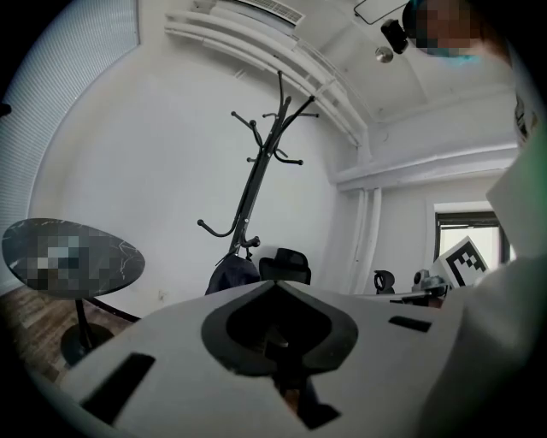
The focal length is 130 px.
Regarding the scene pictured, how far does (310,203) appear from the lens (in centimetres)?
142.4

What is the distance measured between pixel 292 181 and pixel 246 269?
114.1cm

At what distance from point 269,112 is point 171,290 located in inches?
74.70

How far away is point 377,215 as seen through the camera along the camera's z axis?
1.247 meters

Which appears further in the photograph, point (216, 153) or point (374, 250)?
point (374, 250)

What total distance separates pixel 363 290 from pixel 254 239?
1.453 meters

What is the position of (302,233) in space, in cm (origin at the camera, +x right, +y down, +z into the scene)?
(30.9, 16.0, 135.5)

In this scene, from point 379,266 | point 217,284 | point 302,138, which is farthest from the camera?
point 302,138

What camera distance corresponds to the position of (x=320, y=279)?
1.511 meters

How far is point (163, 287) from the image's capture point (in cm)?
71.3

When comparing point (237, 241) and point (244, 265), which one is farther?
point (237, 241)

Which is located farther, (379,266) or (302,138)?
(302,138)

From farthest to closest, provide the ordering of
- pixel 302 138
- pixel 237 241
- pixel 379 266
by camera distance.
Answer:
1. pixel 302 138
2. pixel 379 266
3. pixel 237 241

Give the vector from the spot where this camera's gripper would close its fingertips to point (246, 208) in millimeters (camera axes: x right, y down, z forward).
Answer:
(-94, -84, 286)

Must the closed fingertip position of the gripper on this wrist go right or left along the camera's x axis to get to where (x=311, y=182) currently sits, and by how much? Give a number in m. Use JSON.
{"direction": "right", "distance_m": 0.428}

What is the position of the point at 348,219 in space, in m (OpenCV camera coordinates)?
(1.003, 0.017, 1.606)

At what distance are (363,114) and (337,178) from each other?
3.885 ft

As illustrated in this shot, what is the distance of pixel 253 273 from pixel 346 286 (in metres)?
1.405

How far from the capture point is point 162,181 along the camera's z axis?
0.738 m

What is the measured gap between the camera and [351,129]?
4.856 ft

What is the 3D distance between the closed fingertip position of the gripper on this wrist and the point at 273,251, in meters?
1.094

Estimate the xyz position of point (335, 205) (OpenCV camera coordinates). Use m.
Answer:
(0.839, -0.170, 1.663)

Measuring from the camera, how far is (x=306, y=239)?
4.529 ft

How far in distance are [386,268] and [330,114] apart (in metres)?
1.970

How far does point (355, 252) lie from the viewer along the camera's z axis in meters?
1.306

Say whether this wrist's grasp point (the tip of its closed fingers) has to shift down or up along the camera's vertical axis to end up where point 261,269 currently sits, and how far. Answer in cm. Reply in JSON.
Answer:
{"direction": "down", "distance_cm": 36.4}

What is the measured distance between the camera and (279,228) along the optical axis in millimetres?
1213
